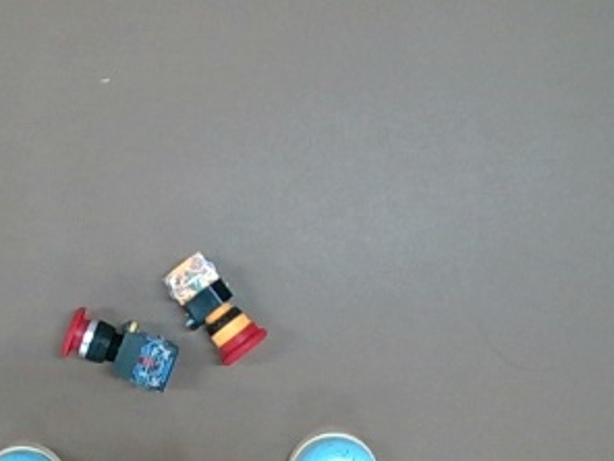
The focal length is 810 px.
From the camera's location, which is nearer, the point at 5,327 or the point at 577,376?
the point at 5,327

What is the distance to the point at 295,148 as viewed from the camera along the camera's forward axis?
587 millimetres

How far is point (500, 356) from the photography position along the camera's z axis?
23.34 inches

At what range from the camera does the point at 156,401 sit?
1.856 feet

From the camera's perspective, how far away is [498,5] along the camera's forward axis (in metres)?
0.607

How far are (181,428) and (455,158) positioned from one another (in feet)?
0.902

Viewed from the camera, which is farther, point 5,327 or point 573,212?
point 573,212

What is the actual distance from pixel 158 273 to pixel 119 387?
88mm

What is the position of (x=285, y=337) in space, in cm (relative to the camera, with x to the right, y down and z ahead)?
(-1.6, 7.7, 57.8)

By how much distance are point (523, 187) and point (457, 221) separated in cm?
5.2

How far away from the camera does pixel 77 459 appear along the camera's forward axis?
0.557 meters

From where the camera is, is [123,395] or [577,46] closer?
[123,395]

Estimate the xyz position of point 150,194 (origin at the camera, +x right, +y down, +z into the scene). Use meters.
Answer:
(-0.113, -0.026, 0.574)

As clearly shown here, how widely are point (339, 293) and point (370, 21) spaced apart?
0.193 m

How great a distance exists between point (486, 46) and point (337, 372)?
25.3 cm

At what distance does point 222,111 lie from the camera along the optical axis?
0.583m

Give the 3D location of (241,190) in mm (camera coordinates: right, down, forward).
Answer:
(-48, -28, 581)

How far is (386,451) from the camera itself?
58.1cm

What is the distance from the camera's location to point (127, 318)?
56.7 centimetres

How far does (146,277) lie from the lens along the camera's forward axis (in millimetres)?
570

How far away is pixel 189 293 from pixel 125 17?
20.4cm
